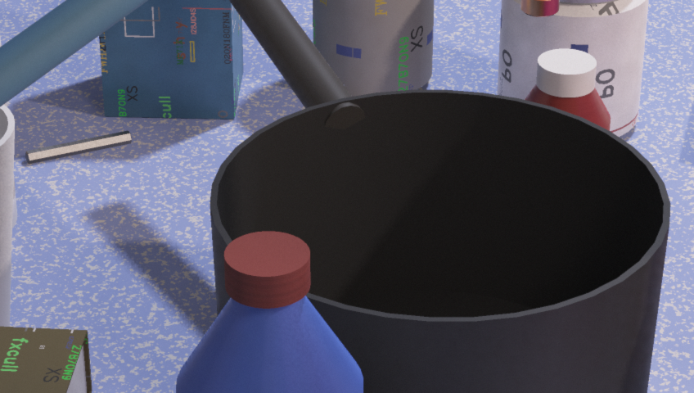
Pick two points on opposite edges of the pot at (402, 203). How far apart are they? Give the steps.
Physical size ~ 19.8 cm
Endpoints: (212, 185), (668, 230)
Size in the image = sqrt((668 - 212)**2 + (230 - 185)**2) = 458 px
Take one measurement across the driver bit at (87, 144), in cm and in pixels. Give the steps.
Physical size ~ 6.2 cm
Endpoints: (26, 157), (131, 136)
Size in the image = sqrt((131 - 26)**2 + (157 - 136)**2) = 107 px
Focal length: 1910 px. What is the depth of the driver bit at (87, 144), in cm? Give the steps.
Distance = focal length * physical size / size in the image = 1910 * 6.2 / 107 = 110.7 cm
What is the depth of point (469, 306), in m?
0.958
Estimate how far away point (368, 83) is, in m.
1.146
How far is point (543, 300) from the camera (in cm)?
95.0
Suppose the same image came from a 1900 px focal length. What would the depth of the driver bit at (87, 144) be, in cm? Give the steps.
Distance = focal length * physical size / size in the image = 1900 * 6.2 / 107 = 110.1 cm
